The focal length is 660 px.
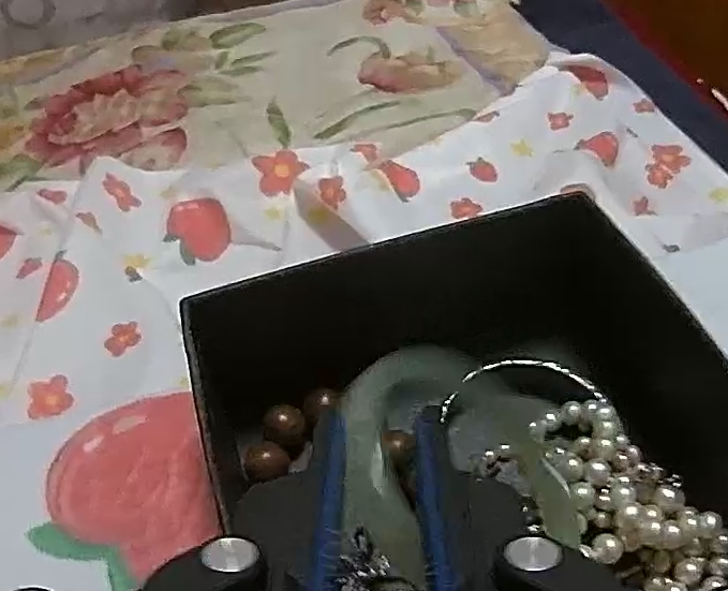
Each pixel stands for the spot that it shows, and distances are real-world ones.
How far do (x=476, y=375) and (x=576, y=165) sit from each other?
49.1 cm

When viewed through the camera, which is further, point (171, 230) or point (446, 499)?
point (171, 230)

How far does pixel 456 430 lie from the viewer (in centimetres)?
19.0

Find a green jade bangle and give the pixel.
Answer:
[382, 478]

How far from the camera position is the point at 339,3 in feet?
3.677

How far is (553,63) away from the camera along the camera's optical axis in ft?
2.805

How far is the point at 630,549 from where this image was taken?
0.507 feet

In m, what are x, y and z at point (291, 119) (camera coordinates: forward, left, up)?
(0.898, 0.103, 0.245)

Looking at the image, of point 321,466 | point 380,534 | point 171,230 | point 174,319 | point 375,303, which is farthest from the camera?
point 171,230

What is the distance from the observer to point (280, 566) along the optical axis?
0.273ft

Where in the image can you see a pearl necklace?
[639, 499]

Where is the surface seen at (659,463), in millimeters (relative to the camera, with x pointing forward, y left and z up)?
(187, -92, -53)

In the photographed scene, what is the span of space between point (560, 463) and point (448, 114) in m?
0.743

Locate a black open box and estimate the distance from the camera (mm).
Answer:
(273, 327), 190 mm

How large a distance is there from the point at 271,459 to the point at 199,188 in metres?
0.577

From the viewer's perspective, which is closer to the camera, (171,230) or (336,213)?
(336,213)

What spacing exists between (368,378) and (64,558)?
115 millimetres

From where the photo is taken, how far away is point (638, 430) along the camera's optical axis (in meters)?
0.196

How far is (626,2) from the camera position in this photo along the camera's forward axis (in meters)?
1.639

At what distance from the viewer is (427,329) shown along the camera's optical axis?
209 mm
